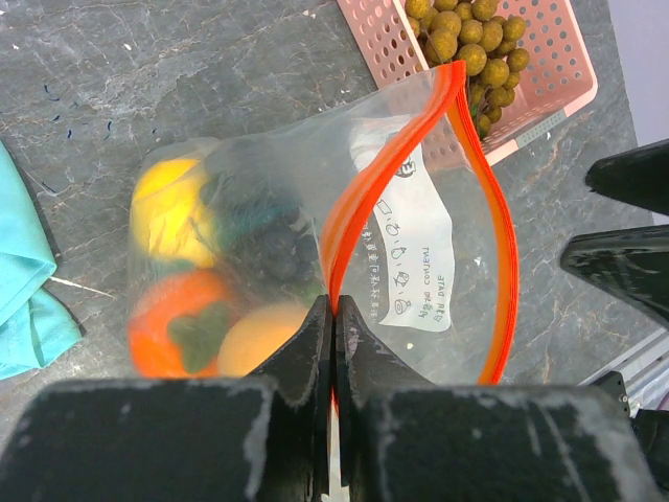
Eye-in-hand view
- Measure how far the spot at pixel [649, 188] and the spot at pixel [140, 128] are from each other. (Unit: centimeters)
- roughly 33.1 cm
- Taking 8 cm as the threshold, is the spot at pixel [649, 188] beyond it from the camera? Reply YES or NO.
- YES
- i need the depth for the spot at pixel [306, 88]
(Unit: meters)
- roughly 0.380 m
